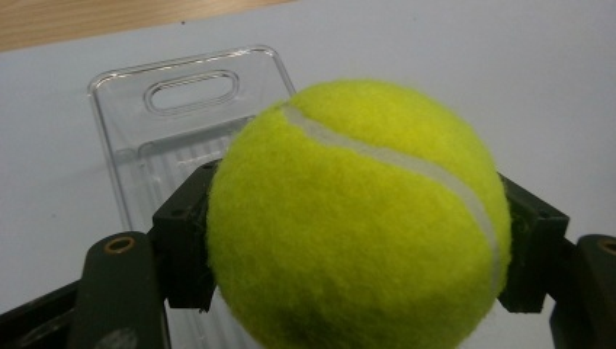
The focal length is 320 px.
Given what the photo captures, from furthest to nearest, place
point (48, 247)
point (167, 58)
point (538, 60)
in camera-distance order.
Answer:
point (538, 60), point (167, 58), point (48, 247)

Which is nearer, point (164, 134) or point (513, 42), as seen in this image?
point (164, 134)

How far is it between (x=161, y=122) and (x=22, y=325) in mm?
174

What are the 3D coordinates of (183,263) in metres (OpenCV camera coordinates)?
(-0.028, 0.020, 0.072)

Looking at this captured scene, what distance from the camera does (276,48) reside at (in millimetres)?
284

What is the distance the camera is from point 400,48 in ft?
1.027

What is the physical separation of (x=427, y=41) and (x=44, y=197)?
13.95 inches

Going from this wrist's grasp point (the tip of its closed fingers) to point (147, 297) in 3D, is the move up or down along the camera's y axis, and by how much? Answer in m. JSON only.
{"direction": "down", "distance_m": 0.019}

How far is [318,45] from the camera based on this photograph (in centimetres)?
29.3

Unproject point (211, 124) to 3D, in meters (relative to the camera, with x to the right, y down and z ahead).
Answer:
(-0.074, -0.039, 0.241)

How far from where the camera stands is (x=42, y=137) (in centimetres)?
21.8

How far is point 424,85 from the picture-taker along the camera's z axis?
302mm

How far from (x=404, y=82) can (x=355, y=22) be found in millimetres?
79

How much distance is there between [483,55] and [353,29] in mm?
145

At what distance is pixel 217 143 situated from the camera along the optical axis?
0.780 ft

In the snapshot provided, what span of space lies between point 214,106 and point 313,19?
0.140 meters

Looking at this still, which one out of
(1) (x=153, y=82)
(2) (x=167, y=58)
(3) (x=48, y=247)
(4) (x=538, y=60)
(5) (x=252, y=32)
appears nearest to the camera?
(1) (x=153, y=82)

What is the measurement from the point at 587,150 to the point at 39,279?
471mm

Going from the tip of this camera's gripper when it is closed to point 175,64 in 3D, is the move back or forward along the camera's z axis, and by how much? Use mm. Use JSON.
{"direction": "forward", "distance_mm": 59}

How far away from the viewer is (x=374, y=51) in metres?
0.304

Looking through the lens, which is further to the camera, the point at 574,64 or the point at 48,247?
the point at 574,64

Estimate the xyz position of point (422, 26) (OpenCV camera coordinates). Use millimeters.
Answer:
(120, -156, 331)

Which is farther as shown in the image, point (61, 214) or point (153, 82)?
point (61, 214)

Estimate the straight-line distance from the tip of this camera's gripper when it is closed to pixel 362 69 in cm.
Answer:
21.2

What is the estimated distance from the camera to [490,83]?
322mm

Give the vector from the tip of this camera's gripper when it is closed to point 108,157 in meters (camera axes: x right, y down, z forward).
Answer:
(-0.105, -0.010, 0.037)

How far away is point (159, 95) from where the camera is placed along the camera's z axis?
234mm
